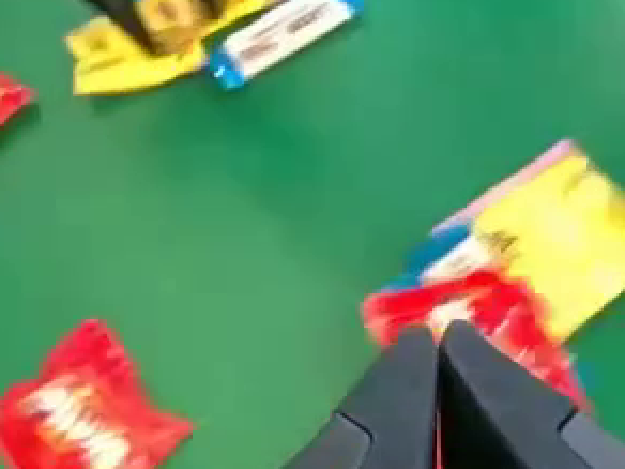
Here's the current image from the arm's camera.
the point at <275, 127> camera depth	385 mm
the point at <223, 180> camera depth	377 mm
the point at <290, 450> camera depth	307 mm
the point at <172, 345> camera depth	341 mm
